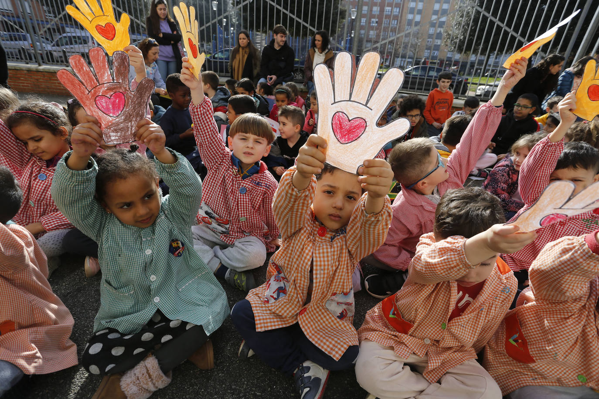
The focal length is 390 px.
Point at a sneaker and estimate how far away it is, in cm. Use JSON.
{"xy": [384, 283], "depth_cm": 117.1}
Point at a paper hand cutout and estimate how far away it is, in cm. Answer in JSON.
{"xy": [355, 109], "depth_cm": 72.5}
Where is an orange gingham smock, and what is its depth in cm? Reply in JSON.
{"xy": [323, 263], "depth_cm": 84.6}
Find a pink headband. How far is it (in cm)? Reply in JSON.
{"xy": [35, 114], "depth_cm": 112.3}
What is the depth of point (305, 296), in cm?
89.1
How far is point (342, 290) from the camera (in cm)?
88.0
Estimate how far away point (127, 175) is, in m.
0.82
